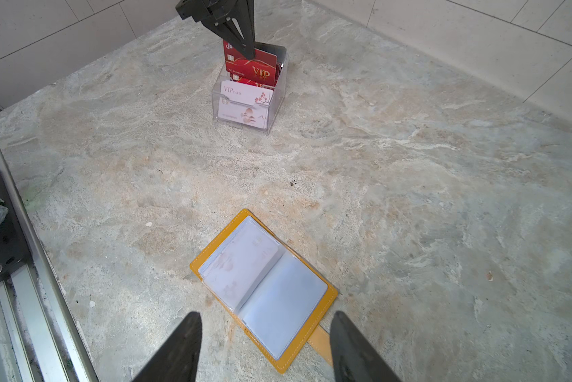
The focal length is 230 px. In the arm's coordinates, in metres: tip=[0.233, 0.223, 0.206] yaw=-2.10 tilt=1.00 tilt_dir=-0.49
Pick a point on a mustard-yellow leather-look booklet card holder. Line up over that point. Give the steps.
Mustard-yellow leather-look booklet card holder: at (273, 293)
Spot straight below the gripper: (268, 333)
Offset right in the image ≈ 0.007 m
Offset up in the image ≈ 0.039 m
Image right, in the arm's axes = (cos(yaw), sin(yaw)) = (cos(-2.10), sin(-2.10)) = (-0.505, -0.863)
Image up, in the arm's axes = (-sin(yaw), cos(yaw)) = (0.863, -0.505)
Move = offset right × image right + offset up × image up = 0.007 × (-0.505, -0.863) + 0.039 × (0.863, -0.505) = (0.030, -0.026) m
New position = tip + move = (0.233, 0.223) + (0.030, -0.026) = (0.263, 0.197) m
Length of the move = √(0.030² + (-0.026)²) = 0.040 m
Already lined up (within 0.02 m)? 0.040 ≥ 0.02, so no
